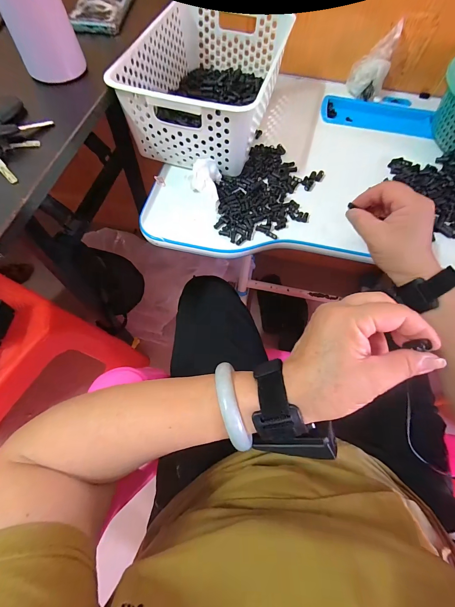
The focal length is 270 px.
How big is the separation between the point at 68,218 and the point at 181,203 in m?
0.269

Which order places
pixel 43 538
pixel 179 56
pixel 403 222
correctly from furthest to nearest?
pixel 179 56
pixel 403 222
pixel 43 538

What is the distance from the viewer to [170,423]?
8.27 inches

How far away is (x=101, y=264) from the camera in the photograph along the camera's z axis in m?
0.635

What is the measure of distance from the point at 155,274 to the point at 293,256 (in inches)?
20.04

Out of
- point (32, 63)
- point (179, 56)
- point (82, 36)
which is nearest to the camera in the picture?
point (32, 63)

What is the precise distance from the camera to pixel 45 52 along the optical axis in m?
0.342

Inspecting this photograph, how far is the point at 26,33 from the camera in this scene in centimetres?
32.8

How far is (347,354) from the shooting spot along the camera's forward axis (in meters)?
0.180

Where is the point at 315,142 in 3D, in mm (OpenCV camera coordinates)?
(157, -288, 488)

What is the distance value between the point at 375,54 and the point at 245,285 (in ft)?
2.150

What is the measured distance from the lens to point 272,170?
1.462ft

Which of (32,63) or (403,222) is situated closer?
(403,222)

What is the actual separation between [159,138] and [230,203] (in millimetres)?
144

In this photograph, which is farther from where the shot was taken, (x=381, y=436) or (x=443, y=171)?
(x=443, y=171)

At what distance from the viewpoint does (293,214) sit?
1.331 feet

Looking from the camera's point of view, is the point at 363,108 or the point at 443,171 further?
the point at 363,108

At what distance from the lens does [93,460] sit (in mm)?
208

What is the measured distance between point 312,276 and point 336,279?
8.7cm

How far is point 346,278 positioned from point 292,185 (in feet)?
1.853

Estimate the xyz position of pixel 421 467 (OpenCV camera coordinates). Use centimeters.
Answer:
(26.1, 22.1, 36.6)

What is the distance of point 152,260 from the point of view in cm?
83.0

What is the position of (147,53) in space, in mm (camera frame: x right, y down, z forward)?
(-126, -394, 429)
